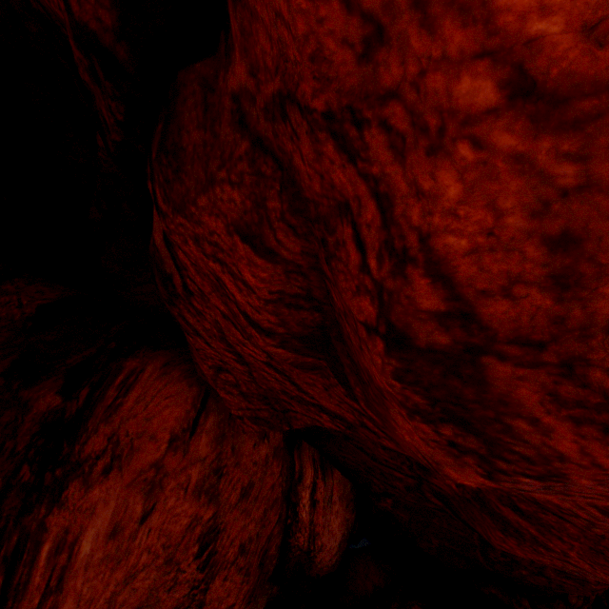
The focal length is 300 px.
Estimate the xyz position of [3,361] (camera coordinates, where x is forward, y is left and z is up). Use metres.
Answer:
(5.10, 5.05, -0.95)

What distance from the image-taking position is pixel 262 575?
5.64 m

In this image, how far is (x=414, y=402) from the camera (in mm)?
1503

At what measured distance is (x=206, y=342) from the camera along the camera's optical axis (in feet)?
12.0

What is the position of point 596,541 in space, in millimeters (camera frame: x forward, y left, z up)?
(3143, -3010, -2450)

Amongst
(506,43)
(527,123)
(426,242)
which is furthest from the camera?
(426,242)

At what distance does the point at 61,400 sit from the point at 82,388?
308 millimetres

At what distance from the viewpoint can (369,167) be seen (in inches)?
48.0

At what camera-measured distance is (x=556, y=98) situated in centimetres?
76

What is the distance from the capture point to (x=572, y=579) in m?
5.43

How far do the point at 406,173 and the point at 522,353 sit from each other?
31.0 inches

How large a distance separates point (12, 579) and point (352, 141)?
647cm

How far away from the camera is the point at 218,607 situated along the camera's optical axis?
5.05m

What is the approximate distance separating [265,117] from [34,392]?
5789mm

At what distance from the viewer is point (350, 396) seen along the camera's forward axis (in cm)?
268

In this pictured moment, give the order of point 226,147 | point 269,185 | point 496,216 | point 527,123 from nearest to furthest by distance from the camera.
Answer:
point 527,123
point 496,216
point 269,185
point 226,147

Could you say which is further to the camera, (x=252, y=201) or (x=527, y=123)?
(x=252, y=201)

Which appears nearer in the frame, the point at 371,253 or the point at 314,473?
the point at 371,253

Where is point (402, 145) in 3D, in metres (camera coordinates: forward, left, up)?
(1.06, -0.34, 0.55)

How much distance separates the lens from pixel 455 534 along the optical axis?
20.1 feet

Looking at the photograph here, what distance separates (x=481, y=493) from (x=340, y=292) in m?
3.77

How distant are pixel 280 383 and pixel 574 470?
2622 millimetres

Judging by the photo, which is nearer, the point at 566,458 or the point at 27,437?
the point at 566,458
